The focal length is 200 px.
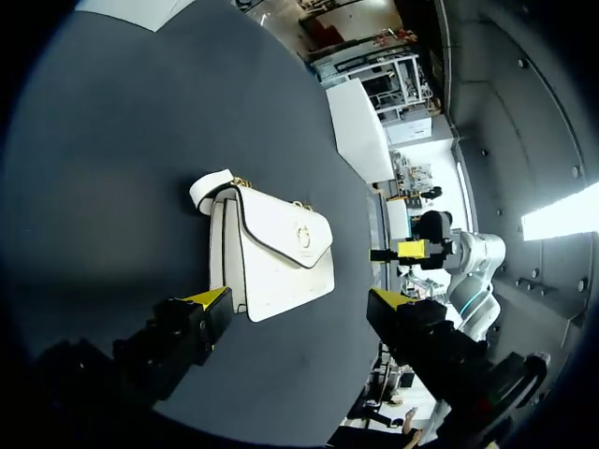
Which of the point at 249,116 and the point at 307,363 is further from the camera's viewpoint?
the point at 307,363

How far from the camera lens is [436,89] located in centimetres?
349.0

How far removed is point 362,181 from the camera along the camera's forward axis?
857mm

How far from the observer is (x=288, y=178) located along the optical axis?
1.158 feet

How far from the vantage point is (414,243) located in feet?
0.841

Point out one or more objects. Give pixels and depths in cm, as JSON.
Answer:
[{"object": "strap", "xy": [208, 187], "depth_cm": 17.1}, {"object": "bag", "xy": [276, 253], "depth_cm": 20.7}]

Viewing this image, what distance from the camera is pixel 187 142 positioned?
18.8 cm

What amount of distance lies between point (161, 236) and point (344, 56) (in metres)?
4.256

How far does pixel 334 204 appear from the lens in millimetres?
519

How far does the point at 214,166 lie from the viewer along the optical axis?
0.220 meters

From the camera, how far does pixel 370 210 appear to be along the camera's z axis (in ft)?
2.968

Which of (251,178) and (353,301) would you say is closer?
(251,178)

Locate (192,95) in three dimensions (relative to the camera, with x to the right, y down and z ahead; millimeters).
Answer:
(-138, -165, 190)

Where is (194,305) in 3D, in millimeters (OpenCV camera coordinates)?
(-46, 36, 72)

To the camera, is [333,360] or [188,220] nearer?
[188,220]

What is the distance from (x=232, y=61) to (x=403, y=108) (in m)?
5.224

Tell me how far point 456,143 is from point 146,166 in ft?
22.506

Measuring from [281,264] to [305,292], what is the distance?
62mm
